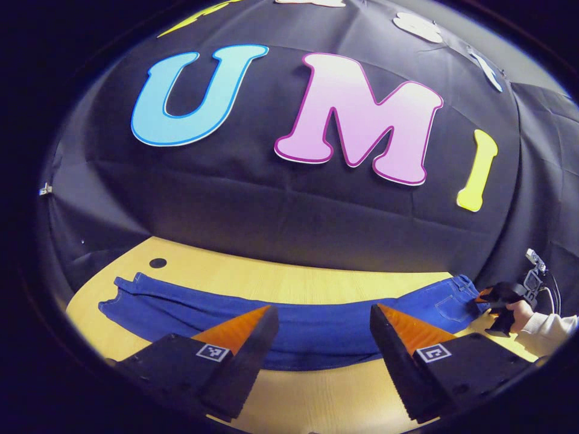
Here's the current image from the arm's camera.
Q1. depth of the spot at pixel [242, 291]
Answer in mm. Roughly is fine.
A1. ~410 mm.

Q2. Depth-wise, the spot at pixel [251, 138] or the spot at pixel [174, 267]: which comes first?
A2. The spot at pixel [251, 138].

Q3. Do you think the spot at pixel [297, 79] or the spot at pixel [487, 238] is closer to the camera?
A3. The spot at pixel [297, 79].

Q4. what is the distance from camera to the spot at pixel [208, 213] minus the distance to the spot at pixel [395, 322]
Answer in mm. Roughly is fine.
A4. ~355 mm.

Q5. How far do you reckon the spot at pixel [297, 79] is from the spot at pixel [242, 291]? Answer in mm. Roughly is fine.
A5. ~545 mm.

